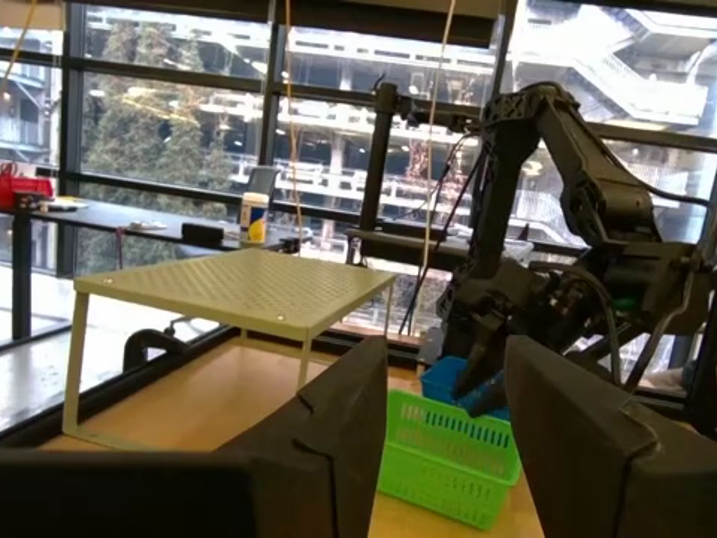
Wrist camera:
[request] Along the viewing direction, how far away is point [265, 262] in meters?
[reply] Maybe 0.65 m.
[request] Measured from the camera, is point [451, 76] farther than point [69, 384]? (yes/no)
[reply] Yes.
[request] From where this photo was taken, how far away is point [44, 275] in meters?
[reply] About 3.47 m from the camera.
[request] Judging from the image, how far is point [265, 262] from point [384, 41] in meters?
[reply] Roughly 2.78 m in a straight line.
